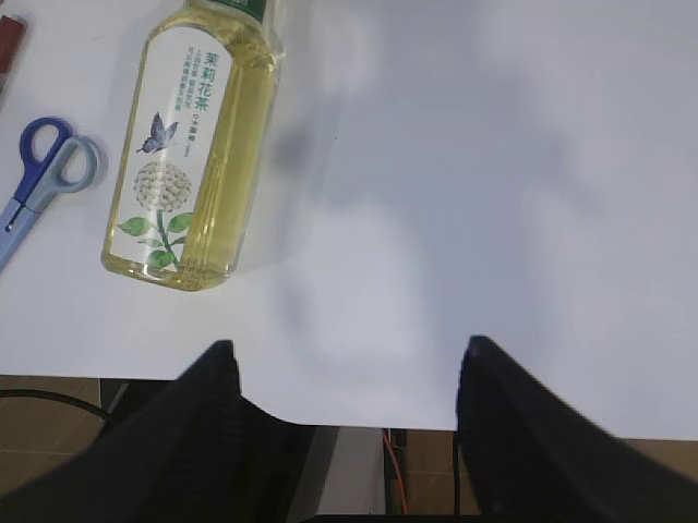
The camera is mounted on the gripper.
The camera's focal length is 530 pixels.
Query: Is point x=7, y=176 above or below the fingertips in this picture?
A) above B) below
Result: A
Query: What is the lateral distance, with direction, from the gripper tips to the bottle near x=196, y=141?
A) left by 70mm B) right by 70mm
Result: A
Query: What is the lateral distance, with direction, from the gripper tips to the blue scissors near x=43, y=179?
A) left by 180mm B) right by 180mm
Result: A
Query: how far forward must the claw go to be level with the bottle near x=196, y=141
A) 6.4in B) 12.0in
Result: A
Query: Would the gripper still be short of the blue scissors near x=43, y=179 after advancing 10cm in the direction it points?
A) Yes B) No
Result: A
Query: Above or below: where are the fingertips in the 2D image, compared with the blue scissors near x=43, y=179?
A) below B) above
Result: A
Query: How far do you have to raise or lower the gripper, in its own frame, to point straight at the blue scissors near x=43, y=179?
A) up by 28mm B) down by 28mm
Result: B
